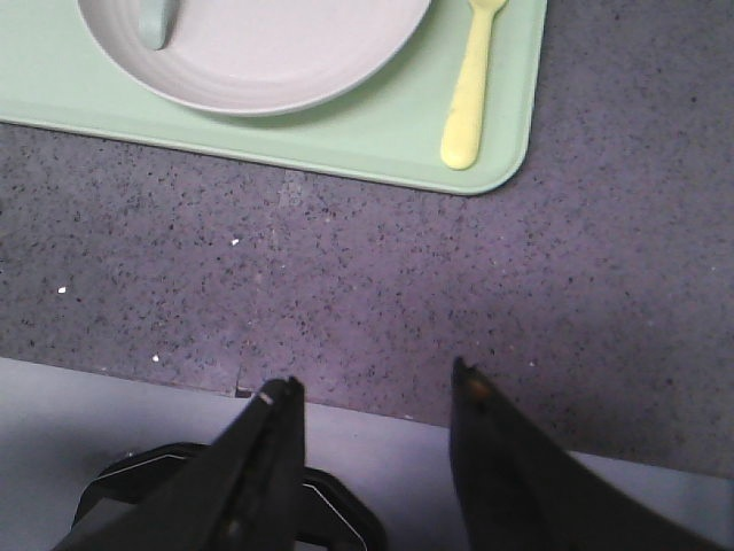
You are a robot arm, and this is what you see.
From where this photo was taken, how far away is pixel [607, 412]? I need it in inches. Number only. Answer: 11.8
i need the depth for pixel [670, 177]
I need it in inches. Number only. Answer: 13.0
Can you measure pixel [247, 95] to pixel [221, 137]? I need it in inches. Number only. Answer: 1.2
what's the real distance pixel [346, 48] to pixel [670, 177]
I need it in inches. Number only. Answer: 8.2
